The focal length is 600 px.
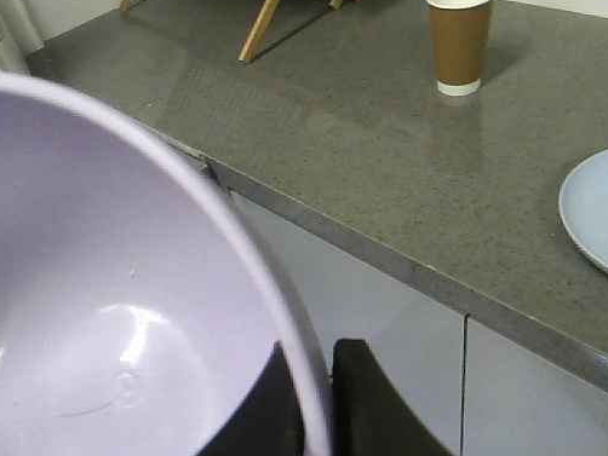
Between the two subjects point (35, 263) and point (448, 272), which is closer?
point (35, 263)

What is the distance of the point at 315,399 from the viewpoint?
0.094 m

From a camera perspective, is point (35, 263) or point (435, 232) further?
point (435, 232)

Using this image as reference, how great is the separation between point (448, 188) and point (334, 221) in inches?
5.48

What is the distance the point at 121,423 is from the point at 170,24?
117.8 centimetres

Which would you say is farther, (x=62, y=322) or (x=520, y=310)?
(x=520, y=310)

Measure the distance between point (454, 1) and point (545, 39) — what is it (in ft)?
0.654

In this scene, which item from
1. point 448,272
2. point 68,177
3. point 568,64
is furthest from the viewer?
point 568,64

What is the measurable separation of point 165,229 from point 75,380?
2.00 inches

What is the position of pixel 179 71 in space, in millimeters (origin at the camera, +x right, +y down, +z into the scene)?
(-214, -270, 1049)

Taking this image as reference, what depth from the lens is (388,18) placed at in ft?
3.515

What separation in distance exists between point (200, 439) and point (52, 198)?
0.069m

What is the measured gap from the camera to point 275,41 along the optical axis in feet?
3.539

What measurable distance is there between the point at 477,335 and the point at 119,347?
0.534 m

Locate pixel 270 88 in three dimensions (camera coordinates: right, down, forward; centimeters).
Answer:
(-5.3, -21.9, 94.8)

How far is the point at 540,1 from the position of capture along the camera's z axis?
101.0 cm

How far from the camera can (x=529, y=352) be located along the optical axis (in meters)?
0.584

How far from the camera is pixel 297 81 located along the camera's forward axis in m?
0.954

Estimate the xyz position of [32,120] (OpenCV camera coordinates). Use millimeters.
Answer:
(-55, -22, 123)

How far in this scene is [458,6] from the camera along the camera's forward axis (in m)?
0.815

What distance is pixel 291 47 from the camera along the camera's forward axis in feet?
3.437

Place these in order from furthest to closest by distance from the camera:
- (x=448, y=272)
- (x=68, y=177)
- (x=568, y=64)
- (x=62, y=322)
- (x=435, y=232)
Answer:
(x=568, y=64) → (x=435, y=232) → (x=448, y=272) → (x=62, y=322) → (x=68, y=177)

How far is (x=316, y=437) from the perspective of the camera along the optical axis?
0.307 feet
